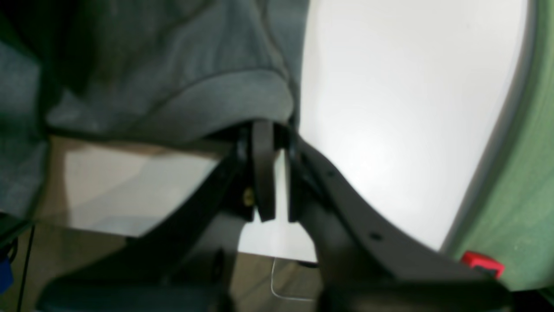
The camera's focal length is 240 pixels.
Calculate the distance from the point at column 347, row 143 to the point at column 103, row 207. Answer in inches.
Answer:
5.0 in
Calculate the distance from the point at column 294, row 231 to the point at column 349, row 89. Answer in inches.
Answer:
3.2 in
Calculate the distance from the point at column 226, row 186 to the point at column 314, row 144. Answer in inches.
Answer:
2.4 in
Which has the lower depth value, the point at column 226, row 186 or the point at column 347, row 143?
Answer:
the point at column 226, row 186
